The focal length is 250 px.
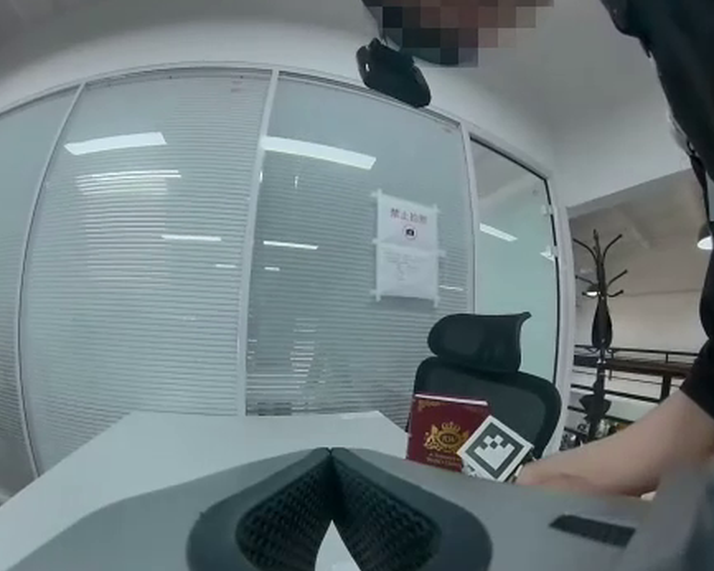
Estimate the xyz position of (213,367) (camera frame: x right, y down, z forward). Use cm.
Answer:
(-54.0, 29.7, 80.9)

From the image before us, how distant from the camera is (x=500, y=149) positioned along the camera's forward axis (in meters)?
1.551

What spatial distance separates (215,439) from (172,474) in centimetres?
21.1

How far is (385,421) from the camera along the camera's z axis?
0.868 metres

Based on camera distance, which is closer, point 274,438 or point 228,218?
point 274,438

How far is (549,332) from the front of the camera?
5.076 feet

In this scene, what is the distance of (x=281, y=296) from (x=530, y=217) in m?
1.754

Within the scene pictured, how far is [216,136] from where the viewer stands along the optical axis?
0.941m

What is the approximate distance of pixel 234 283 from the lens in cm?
88.4

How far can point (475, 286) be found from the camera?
4.106 ft

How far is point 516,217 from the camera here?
1.544 meters

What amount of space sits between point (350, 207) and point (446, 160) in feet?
2.233

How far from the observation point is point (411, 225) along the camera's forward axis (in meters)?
1.170

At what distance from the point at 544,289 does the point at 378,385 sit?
142.7 cm

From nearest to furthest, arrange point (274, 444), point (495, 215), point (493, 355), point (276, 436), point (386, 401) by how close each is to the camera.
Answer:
point (493, 355) < point (274, 444) < point (276, 436) < point (386, 401) < point (495, 215)

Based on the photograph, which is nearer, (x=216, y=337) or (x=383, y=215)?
(x=216, y=337)

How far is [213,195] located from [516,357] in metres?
1.146

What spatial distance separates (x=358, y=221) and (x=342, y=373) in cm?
65.2

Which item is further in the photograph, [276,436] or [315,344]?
[315,344]

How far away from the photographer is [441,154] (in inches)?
52.31

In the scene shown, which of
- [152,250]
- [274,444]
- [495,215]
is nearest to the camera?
[274,444]

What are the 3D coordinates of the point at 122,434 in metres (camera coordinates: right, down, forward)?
(-0.714, 0.431, 0.479)

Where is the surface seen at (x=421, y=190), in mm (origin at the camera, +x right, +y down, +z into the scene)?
(323, -480, 1233)
